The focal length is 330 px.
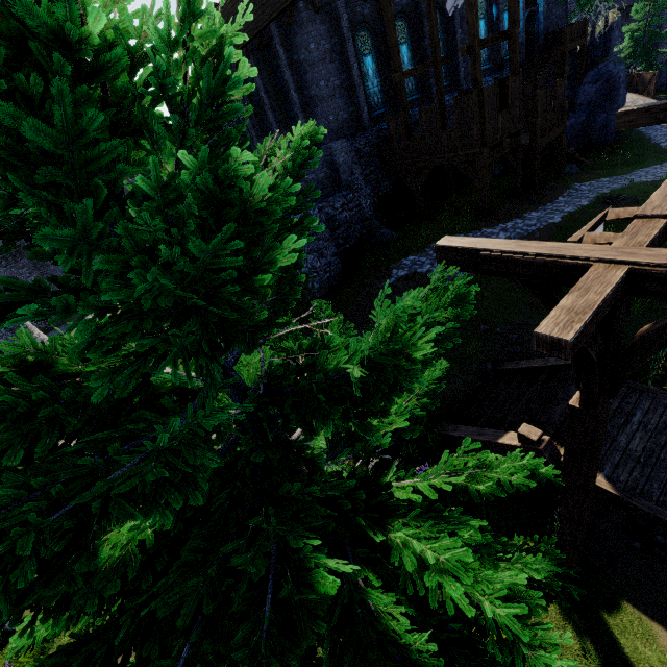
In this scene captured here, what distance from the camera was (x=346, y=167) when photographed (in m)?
17.5

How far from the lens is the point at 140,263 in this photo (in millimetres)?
1415

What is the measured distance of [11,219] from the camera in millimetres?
2316

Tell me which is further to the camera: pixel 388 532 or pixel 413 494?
pixel 413 494

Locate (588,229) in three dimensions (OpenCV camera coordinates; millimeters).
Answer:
(2720, -1107, 3561)

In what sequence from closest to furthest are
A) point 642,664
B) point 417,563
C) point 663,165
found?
point 417,563, point 642,664, point 663,165

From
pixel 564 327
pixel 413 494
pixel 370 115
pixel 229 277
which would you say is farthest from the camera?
pixel 370 115

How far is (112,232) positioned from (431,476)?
398cm

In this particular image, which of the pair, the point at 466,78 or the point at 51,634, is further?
the point at 466,78

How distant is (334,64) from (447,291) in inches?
741

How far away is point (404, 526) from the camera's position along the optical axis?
3.01m

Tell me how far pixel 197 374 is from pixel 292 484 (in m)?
1.11

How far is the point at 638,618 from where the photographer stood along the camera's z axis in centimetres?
567

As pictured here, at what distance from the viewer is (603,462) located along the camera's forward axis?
6586 millimetres

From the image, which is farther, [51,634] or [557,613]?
[557,613]

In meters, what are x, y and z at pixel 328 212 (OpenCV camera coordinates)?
(-0.24, -6.21, 17.06)

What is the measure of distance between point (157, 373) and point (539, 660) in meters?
2.73

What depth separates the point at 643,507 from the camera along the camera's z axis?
5793 millimetres

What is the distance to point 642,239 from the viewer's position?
2973 mm

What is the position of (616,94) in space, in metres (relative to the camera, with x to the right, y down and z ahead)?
(22.18, -18.75, 26.14)

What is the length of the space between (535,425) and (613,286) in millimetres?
6234

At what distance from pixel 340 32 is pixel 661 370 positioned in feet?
63.2

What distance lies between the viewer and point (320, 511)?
217cm
